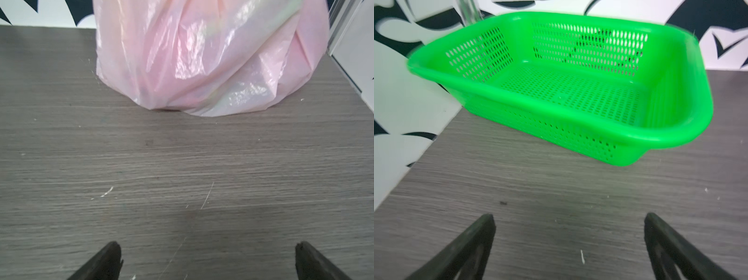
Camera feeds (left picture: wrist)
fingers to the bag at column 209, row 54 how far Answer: My estimate: 13.4 cm.
